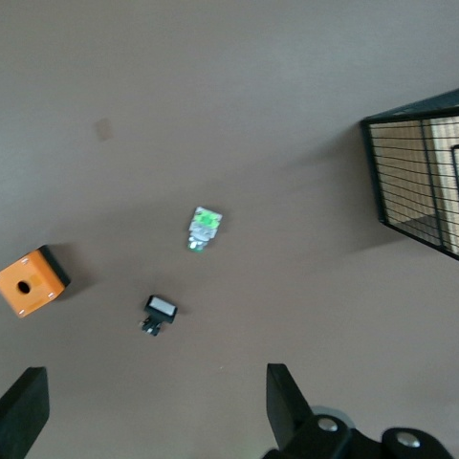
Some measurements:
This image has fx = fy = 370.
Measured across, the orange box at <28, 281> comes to 92 millimetres.
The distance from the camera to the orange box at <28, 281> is 549 millimetres.
